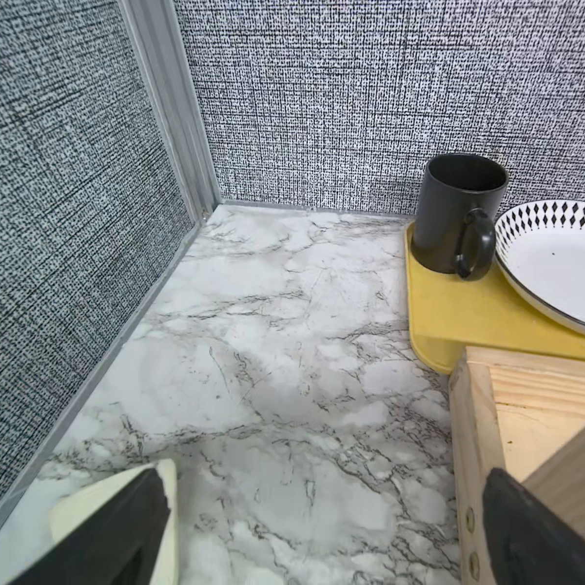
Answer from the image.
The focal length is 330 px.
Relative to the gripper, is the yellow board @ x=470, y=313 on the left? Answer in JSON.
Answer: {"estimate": false}
